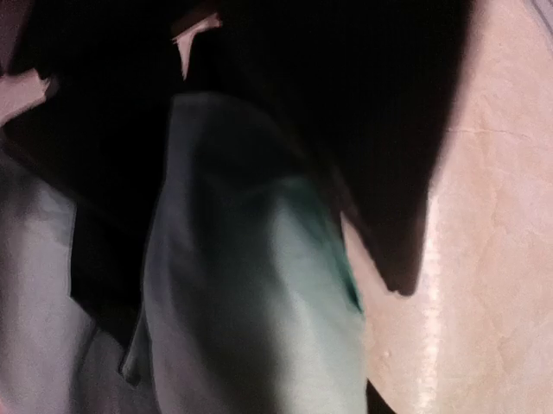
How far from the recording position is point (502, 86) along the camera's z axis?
12.0 cm

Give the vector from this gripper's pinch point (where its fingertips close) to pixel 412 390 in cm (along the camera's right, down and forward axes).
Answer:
(5.2, 2.2, 0.3)

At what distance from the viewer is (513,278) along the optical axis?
4.01 inches

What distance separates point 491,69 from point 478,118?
3.7 cm

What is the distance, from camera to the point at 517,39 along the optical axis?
4.93 inches

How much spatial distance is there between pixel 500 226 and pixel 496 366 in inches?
2.41

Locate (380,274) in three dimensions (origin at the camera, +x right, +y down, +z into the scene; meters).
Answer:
(0.039, 0.025, 0.109)

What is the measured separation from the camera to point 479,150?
115 millimetres

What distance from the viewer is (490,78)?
0.12m

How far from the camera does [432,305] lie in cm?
10.4

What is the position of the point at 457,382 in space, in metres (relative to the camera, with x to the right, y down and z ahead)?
(0.074, 0.072, 0.096)

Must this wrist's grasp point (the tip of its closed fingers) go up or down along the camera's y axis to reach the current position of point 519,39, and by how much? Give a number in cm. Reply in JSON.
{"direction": "up", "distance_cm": 15.4}

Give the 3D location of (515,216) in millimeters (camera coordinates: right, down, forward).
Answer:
(106, 4, 107)

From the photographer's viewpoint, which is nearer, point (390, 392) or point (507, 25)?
point (390, 392)

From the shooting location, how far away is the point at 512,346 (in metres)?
0.10

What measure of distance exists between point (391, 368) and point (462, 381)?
34mm

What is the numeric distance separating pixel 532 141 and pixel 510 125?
0.02 meters

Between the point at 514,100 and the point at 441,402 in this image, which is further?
the point at 514,100

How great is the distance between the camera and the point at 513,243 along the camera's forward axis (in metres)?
0.10

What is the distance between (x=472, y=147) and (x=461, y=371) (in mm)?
97

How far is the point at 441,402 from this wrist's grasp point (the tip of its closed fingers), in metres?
0.07

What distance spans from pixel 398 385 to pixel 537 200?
10.4 cm

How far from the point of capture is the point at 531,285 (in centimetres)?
10.0
